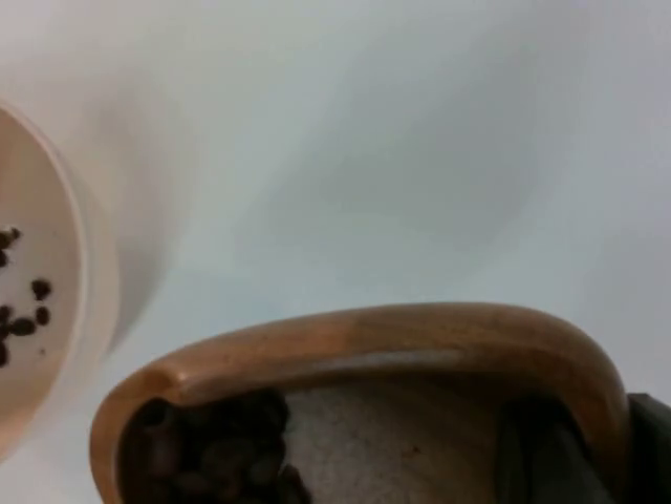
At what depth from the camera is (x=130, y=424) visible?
0.357 feet

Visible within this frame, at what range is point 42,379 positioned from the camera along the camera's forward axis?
0.958ft

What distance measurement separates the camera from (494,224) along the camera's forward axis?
288 millimetres

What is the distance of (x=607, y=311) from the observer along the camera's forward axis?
0.28 metres

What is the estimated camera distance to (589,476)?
8.8 centimetres

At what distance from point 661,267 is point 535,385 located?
215 mm

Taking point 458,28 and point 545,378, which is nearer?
point 545,378

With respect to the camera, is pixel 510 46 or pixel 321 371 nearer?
pixel 321 371

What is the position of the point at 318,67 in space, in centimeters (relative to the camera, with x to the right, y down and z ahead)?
(-0.7, -9.3, 29.3)

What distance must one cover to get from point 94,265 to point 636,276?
0.795 feet

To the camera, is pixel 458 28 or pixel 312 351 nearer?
pixel 312 351

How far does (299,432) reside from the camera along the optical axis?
0.12 metres

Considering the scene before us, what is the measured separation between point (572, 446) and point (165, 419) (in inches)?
2.60

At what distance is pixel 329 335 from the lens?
3.94 inches

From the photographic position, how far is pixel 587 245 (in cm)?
28.6

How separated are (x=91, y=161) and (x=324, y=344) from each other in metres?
0.23

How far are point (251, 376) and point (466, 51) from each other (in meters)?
0.23

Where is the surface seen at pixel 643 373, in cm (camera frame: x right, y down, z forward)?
(13.6, 4.5, 28.4)

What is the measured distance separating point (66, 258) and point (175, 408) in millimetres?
208

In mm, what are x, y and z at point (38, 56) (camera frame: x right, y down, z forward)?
(-137, -99, 298)

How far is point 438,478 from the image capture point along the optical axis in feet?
0.39
